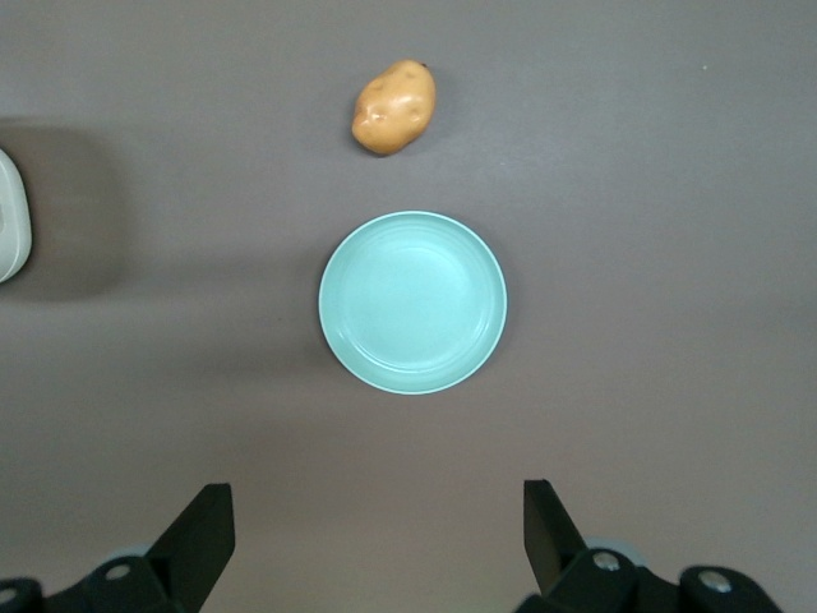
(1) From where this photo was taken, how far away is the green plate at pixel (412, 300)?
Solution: 52.5 cm
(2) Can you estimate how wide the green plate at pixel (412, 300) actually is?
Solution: 19.5 cm
